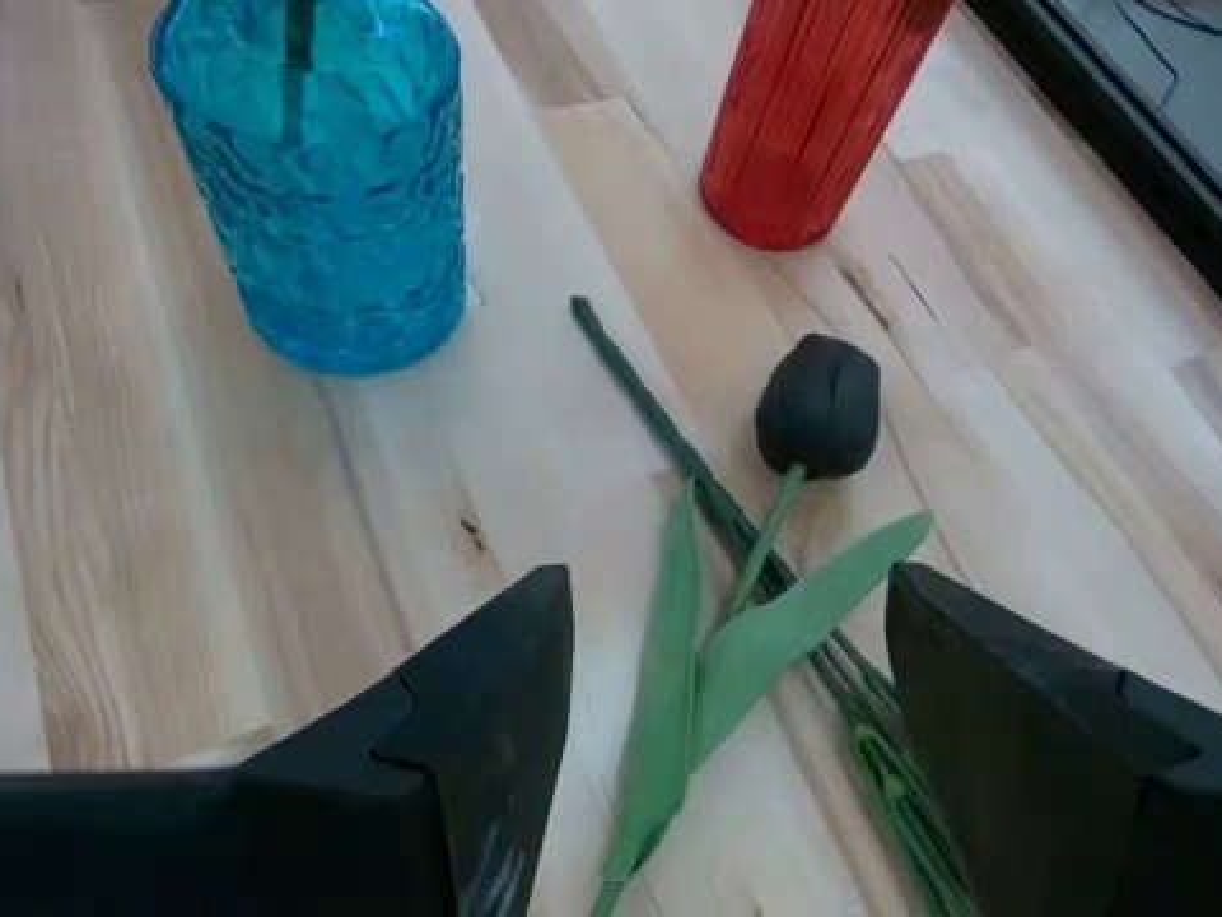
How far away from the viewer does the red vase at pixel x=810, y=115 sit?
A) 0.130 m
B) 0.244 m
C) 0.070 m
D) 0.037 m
B
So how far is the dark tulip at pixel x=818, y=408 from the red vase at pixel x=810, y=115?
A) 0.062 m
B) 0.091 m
B
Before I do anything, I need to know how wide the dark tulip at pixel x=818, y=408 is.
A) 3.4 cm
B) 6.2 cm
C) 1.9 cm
A
